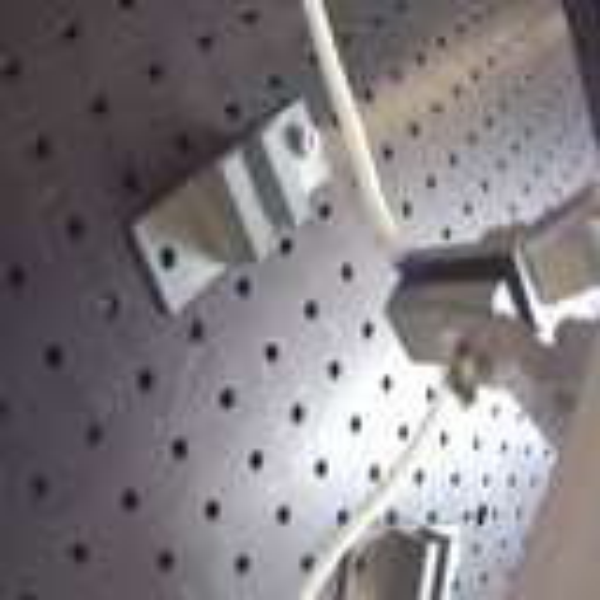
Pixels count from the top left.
Prompt: Looking at this photo, what's the depth of the spot at (278, 363)?
[A] 207 mm
[B] 453 mm
Response: [A] 207 mm

Prompt: which one closer to camera, the spot at (110, 475) or the spot at (269, 302)?
[A] the spot at (269, 302)
[B] the spot at (110, 475)
Response: [B] the spot at (110, 475)

Prompt: Please tell me the depth of the spot at (86, 536) as seen from the camera.
[A] 38 mm
[B] 159 mm
[C] 78 mm
Response: [B] 159 mm

Prompt: Where along the depth axis is the spot at (588, 77), counting from the camera?
[A] 1139 mm
[B] 552 mm
Response: [A] 1139 mm

